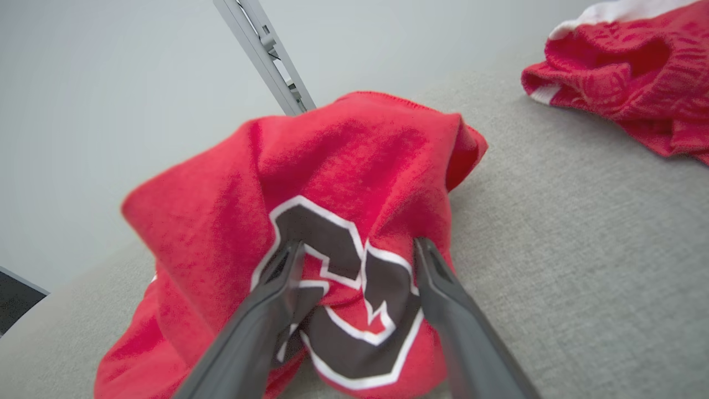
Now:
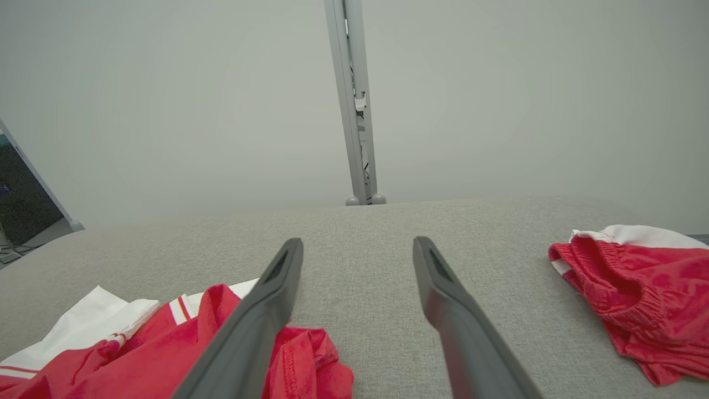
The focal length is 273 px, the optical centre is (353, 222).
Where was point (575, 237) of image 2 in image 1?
[548, 43]
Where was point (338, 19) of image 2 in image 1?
out of view
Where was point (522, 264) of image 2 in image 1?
[494, 115]
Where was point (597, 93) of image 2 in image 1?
out of view
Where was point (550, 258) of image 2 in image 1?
[528, 91]
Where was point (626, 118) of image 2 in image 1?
out of view
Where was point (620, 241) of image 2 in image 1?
[609, 19]
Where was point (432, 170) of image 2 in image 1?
[380, 88]
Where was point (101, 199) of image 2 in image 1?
[66, 261]
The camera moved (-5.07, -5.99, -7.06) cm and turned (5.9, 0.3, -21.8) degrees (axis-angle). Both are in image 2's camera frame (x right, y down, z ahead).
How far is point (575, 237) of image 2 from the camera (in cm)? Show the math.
Match in image 1: (548, 43)
Lens distortion: too large to triangulate
Estimated depth ≈ 25.9 cm
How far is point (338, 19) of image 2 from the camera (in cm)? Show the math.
Match in image 1: out of view, so can't triangulate
Estimated depth ≈ 54.9 cm
